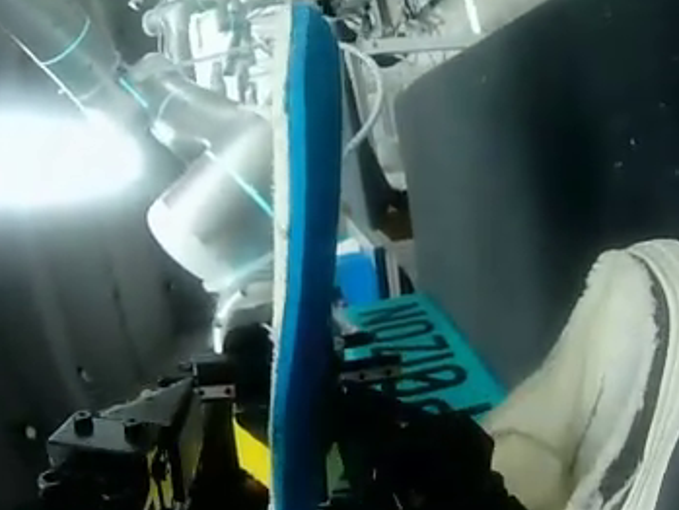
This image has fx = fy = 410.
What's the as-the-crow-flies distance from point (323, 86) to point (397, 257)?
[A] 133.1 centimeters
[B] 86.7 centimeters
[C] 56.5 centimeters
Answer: A
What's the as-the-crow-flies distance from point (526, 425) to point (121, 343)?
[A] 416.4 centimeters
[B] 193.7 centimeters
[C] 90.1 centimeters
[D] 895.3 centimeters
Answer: A
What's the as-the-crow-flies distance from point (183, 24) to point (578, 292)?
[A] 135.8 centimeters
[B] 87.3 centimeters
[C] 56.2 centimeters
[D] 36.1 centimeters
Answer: A
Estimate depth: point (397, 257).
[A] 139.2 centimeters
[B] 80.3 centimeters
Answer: A
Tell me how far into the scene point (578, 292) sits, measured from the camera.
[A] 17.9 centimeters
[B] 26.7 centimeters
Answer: B
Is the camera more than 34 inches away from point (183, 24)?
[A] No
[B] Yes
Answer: B
